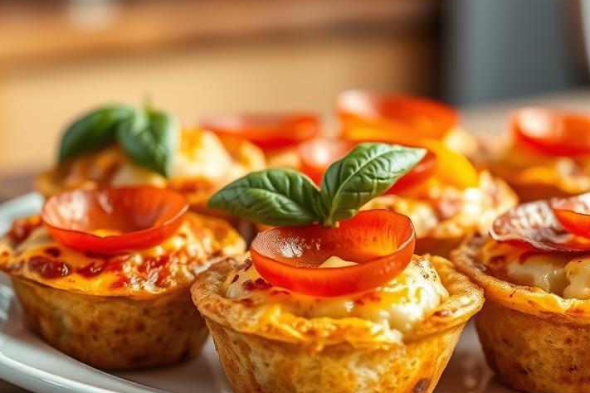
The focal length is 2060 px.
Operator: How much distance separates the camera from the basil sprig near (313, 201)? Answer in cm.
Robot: 52.0
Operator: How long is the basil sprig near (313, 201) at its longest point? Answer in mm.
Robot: 56
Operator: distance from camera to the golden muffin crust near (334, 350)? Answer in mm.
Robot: 500
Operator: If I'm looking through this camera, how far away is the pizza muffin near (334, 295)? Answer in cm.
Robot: 50.5
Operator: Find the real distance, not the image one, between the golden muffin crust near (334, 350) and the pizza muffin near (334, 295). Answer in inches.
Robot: 0.5
